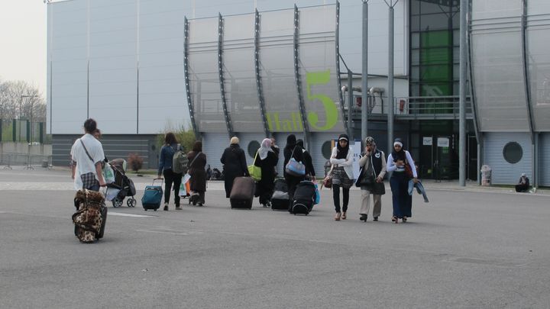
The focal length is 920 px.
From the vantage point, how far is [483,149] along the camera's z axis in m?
41.2

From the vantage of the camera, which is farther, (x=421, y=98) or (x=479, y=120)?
(x=421, y=98)

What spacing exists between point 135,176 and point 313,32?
13.8m

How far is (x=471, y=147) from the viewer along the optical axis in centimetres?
4741

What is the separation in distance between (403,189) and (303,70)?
27.9 meters

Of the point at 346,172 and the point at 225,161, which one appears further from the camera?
the point at 225,161

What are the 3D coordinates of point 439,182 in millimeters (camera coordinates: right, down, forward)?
(7946, 1364, 44469)

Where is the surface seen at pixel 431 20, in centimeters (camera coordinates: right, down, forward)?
(824, -702, 4838)

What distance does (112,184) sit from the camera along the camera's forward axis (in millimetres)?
21578

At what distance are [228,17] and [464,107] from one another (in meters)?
15.5

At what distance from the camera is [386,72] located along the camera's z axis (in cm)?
4897

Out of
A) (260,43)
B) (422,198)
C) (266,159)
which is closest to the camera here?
(266,159)

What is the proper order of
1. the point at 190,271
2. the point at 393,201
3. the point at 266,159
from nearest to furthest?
the point at 190,271 → the point at 393,201 → the point at 266,159

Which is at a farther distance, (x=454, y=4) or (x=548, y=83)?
(x=454, y=4)

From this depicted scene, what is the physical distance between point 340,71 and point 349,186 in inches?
1160

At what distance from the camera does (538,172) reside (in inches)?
1569

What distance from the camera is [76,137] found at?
66562 millimetres

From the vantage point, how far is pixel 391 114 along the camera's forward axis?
139 ft

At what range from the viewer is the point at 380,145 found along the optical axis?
48.1 m

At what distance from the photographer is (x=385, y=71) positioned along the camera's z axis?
49031 mm

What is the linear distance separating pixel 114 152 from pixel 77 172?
50545 millimetres

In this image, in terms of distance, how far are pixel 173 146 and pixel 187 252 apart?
8.99m

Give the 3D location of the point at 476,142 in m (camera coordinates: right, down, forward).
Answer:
(10.34, -0.63, 47.34)
